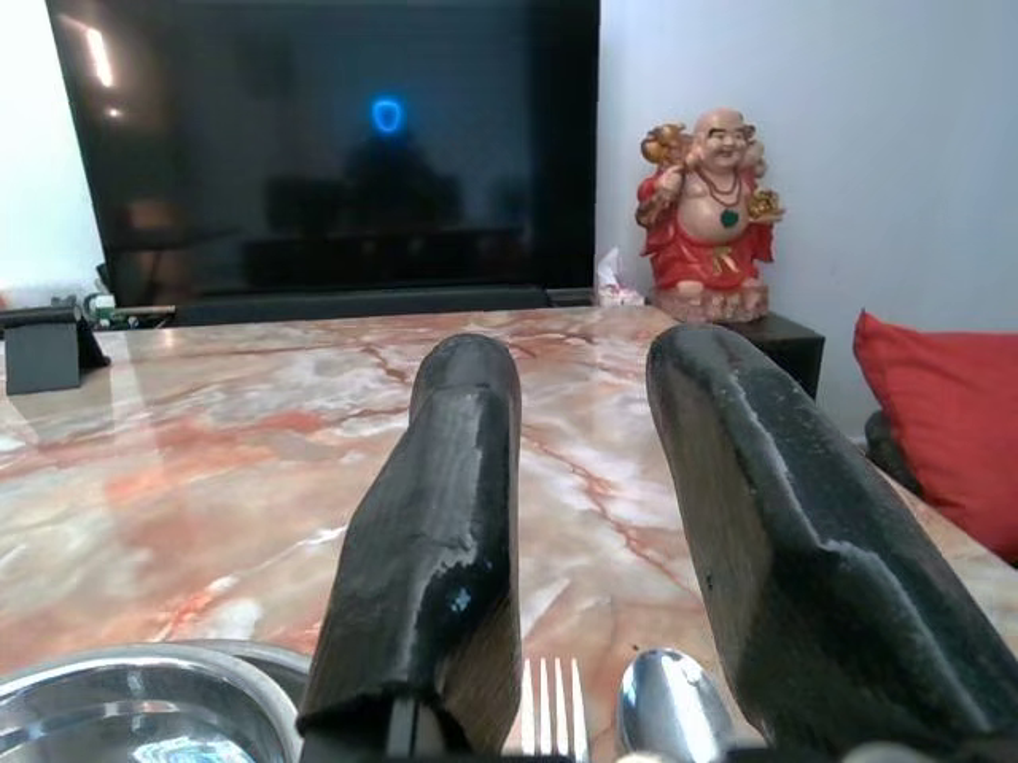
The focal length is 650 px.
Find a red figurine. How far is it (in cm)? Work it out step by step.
Location: (705, 220)
Opposite edges: (645, 232), (778, 206)
Span in the image = √((778 - 645)² + (232 - 206)²) = 136 px
Physical span ≈ 29.3 cm
Distance from the camera = focal length × physical span / span in the image = 650 × 29.3 / 136 = 140.0 cm
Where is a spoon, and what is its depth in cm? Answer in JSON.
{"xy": [668, 704], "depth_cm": 22.5}
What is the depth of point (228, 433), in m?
0.515
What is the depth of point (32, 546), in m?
0.369
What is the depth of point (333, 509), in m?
0.397
